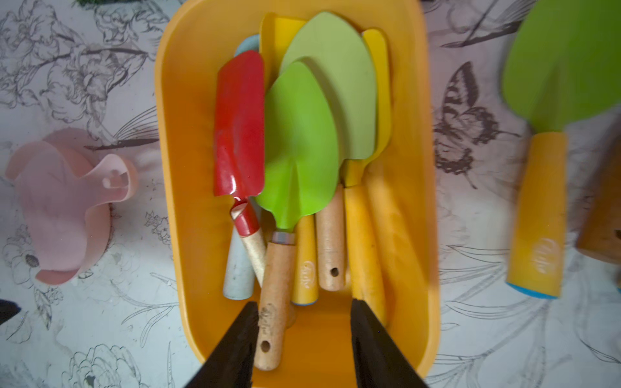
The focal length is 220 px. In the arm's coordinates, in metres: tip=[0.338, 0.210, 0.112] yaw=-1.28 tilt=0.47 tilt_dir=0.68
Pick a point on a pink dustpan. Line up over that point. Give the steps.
Pink dustpan: pixel (65, 191)
Going straight down, the gripper lands at: (325, 256)
Offset right in the image ≈ -0.296 m
Offset up in the image ≈ 0.042 m
Image right, in the arm's axes = (cos(yaw), sin(yaw)) = (cos(-1.28), sin(-1.28)) = (0.287, -0.958)
Image up, in the arm's axes = (-sin(yaw), cos(yaw)) = (0.958, 0.287)
Move = offset right · image right + offset up · image up = -0.296 · (0.287, -0.958) + 0.042 · (0.958, 0.287) = (-0.045, 0.296) m
Target = tip + move = (0.338, 0.210) + (-0.045, 0.296) = (0.293, 0.506) m
Length of the move = √((-0.045)² + 0.296²) = 0.299 m
Lined up before moving (within 0.02 m)? 0.299 ≥ 0.02, so no
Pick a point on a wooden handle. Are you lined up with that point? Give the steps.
Wooden handle: pixel (331, 222)
Going straight down, the gripper lands at: (325, 256)
Offset right in the image ≈ 0.004 m
Offset up in the image ≈ 0.025 m
Image right, in the arm's axes = (cos(yaw), sin(yaw)) = (cos(-1.28), sin(-1.28)) = (0.287, -0.958)
Image up, in the arm's axes = (-sin(yaw), cos(yaw)) = (0.958, 0.287)
Move = offset right · image right + offset up · image up = 0.004 · (0.287, -0.958) + 0.025 · (0.958, 0.287) = (0.025, 0.003) m
Target = tip + move = (0.338, 0.210) + (0.025, 0.003) = (0.363, 0.213) m
Length of the move = √(0.025² + 0.003²) = 0.025 m
Lined up (within 0.02 m)? 0.025 ≥ 0.02, so no
